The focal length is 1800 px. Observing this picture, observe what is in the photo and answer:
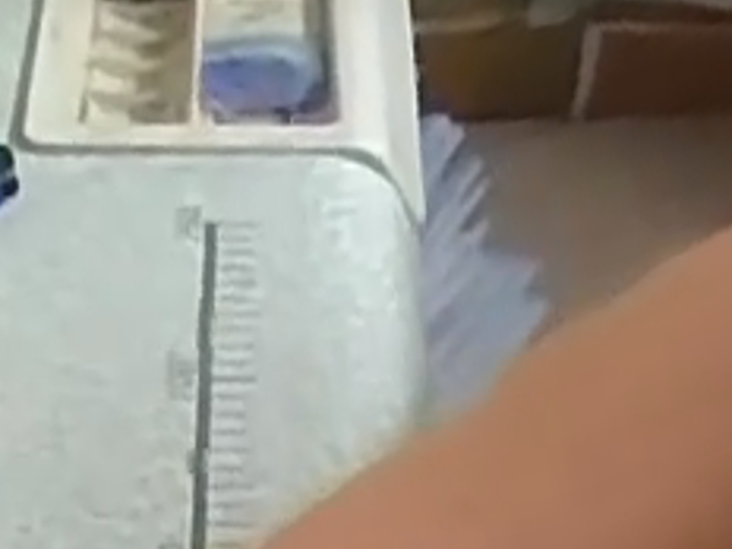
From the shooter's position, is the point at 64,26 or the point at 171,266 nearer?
the point at 171,266

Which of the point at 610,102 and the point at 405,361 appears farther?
the point at 610,102

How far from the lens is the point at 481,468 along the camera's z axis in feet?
1.078

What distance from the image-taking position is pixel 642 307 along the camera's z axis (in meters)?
0.372

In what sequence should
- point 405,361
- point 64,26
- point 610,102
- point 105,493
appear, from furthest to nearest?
point 610,102
point 64,26
point 405,361
point 105,493

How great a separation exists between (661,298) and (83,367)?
12.3 centimetres

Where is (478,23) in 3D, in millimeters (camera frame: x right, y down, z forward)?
(96, -216, 1573)

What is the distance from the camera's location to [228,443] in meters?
0.377

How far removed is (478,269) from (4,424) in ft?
3.036

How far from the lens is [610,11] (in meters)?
1.586

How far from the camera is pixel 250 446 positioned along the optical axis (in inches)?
14.83

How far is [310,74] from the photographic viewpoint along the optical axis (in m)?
0.480

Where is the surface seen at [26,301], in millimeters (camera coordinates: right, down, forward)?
(-77, 6, 404)

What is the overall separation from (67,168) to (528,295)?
2.969 feet

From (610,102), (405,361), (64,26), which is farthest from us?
(610,102)

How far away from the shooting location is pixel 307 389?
389 millimetres

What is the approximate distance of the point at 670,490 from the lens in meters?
0.325

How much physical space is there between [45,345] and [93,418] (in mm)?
26

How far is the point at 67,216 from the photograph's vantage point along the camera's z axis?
1.391ft

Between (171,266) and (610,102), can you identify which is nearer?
(171,266)

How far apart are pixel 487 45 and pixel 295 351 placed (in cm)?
124.4

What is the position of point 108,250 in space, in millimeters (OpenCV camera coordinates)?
(-60, -6, 417)
